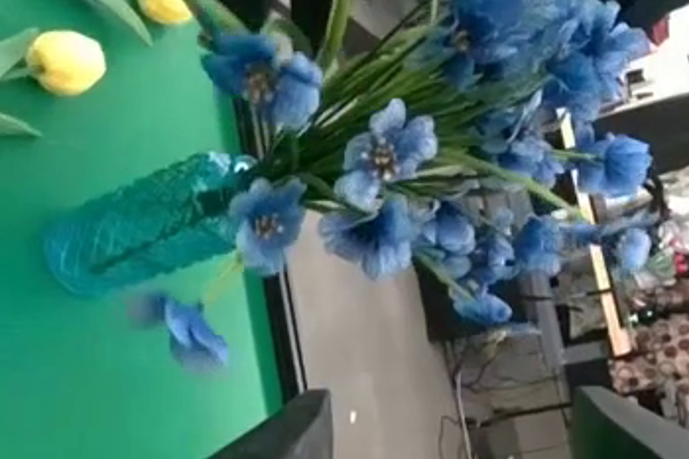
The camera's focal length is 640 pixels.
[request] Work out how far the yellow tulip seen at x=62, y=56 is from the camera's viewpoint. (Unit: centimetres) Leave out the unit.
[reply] 36.6
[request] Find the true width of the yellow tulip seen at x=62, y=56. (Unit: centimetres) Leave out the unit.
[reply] 4.3
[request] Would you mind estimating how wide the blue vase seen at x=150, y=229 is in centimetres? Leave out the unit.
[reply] 5.4
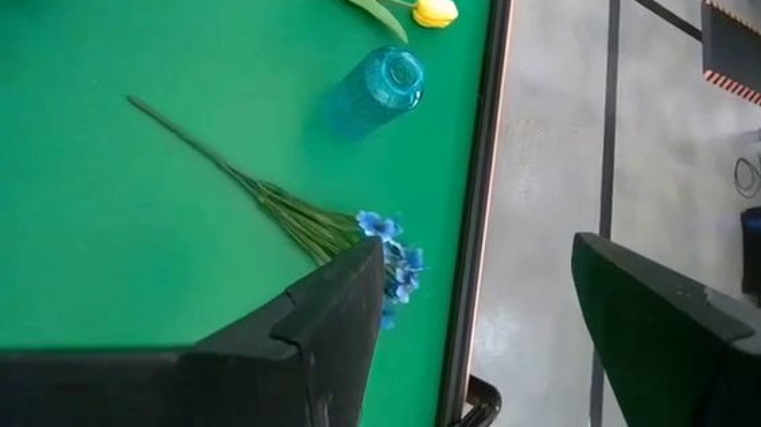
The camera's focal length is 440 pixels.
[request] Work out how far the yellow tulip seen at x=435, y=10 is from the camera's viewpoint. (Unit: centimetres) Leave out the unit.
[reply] 47.8
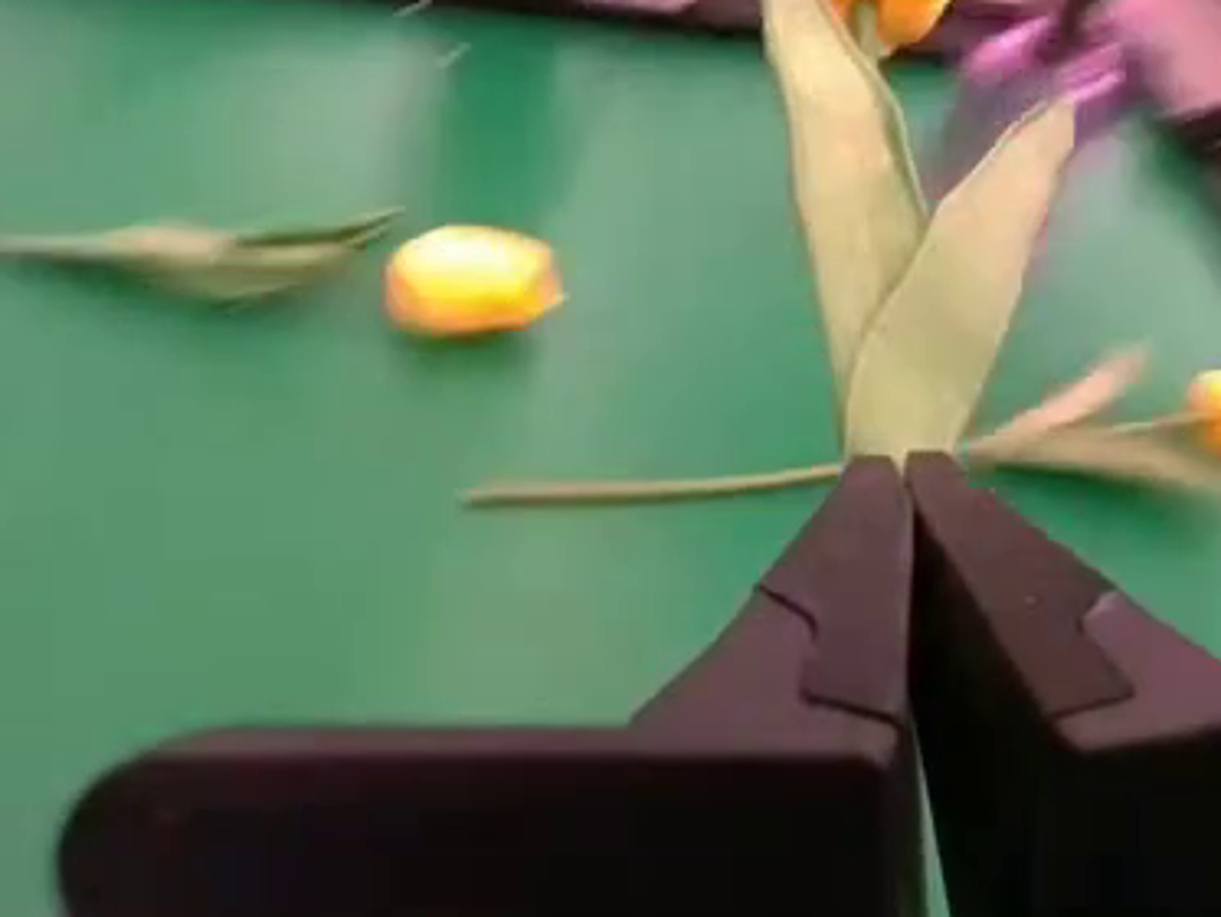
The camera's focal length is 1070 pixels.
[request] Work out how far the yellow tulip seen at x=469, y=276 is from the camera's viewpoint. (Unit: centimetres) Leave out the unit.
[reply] 34.4
